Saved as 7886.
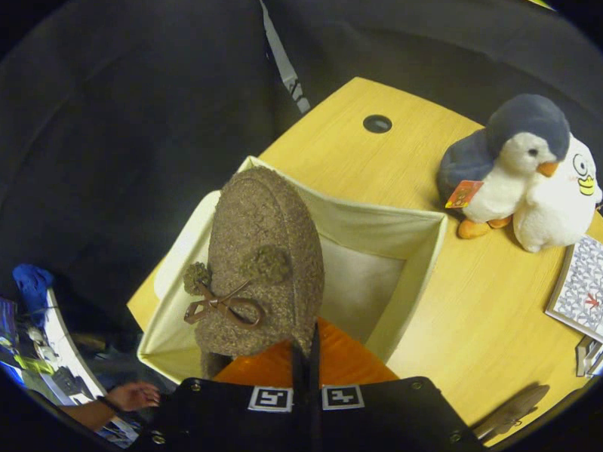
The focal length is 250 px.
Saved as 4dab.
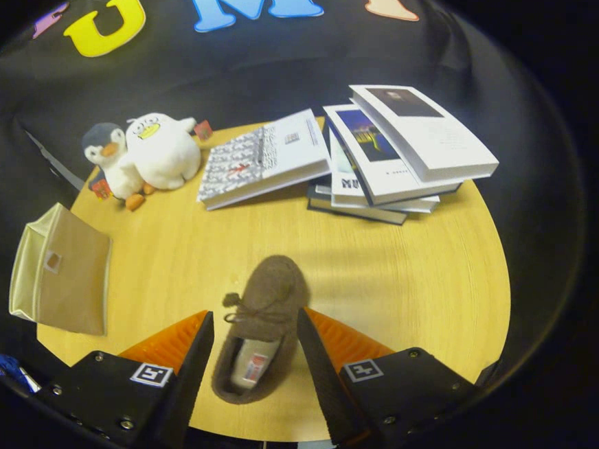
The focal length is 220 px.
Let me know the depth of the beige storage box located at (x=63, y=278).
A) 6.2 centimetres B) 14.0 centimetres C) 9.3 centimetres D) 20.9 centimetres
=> D)
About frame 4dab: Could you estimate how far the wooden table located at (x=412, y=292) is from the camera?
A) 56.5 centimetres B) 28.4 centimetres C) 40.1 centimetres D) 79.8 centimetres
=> B)
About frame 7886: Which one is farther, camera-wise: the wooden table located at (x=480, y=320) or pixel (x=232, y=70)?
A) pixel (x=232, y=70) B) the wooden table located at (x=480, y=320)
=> A)
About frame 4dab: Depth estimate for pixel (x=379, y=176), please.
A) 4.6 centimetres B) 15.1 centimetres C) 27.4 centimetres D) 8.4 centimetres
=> C)
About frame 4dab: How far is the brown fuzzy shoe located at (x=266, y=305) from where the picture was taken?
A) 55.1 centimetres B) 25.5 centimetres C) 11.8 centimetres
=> B)
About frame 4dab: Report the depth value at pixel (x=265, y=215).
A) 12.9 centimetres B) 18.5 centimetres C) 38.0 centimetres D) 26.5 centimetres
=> C)
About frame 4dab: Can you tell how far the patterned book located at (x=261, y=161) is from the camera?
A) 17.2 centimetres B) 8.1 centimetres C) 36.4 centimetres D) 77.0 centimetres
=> C)
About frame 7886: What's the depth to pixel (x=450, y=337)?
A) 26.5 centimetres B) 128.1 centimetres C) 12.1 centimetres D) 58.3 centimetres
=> A)
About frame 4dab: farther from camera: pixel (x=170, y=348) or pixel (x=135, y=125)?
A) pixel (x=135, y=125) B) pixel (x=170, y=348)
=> A)
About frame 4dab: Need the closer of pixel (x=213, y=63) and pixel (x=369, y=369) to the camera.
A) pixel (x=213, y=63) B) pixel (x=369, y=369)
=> B)
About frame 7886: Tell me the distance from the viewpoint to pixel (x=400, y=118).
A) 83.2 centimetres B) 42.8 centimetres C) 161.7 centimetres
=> B)
